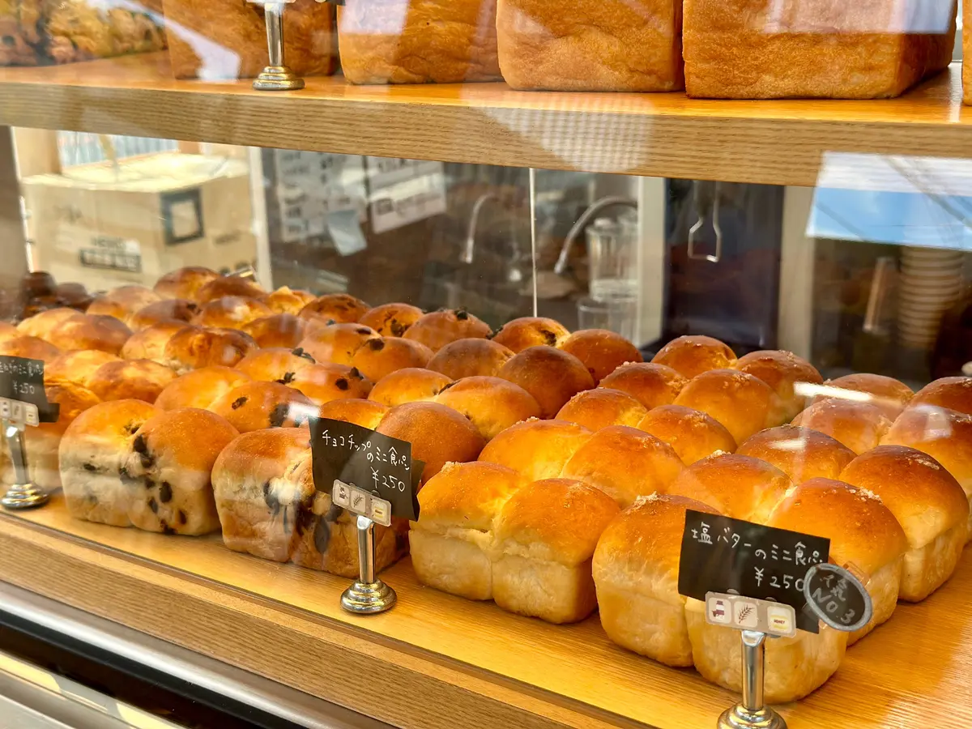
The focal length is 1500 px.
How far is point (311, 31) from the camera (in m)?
0.87
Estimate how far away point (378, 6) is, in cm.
82.6
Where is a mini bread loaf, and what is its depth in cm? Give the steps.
Pixel: (645, 579)
Opposite edges: (645, 497), (650, 657)
Apparent span = √((650 − 645)² + (657 − 497)²) = 160 px
Physical span ≈ 8.0 cm
Depth = focal length × physical span ÷ apparent span = 1500 × 8.0 ÷ 160 = 75.0 cm
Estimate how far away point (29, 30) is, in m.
1.02
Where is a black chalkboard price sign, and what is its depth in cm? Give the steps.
Pixel: (748, 560)
Opposite edges: (682, 545), (805, 574)
Apparent span = √((805 − 682)² + (574 − 545)²) = 126 px
Physical span ≈ 5.7 cm
Depth = focal length × physical span ÷ apparent span = 1500 × 5.7 ÷ 126 = 67.9 cm
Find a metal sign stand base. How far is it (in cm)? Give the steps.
Pixel: (368, 582)
Opposite edges: (364, 516), (369, 614)
Apparent span = √((369 − 364)² + (614 − 516)²) = 98 px
Physical span ≈ 5.4 cm
Depth = focal length × physical span ÷ apparent span = 1500 × 5.4 ÷ 98 = 82.7 cm
